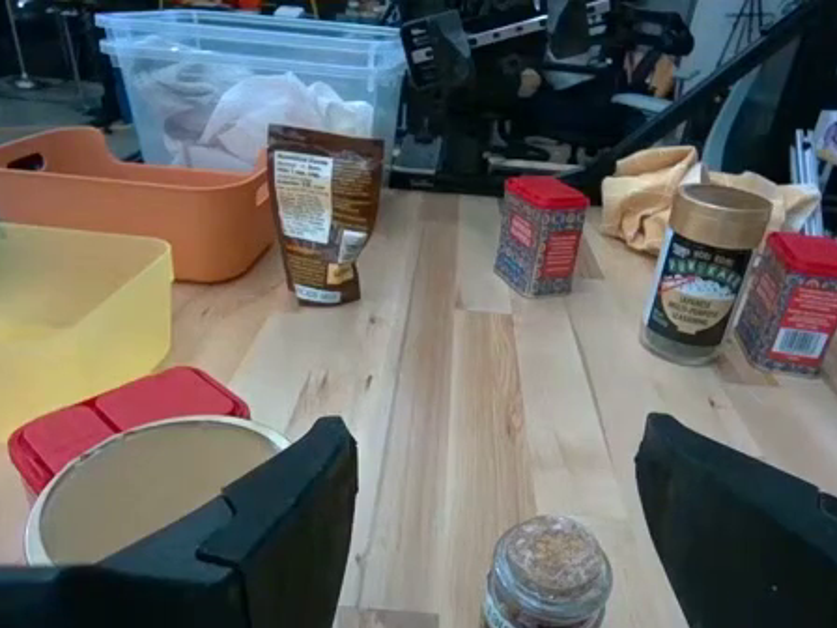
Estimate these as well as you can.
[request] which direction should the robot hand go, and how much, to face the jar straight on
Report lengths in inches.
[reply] 0.9 inches to the right, then 3.4 inches down
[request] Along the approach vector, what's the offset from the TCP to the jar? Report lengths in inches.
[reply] 2.2 inches
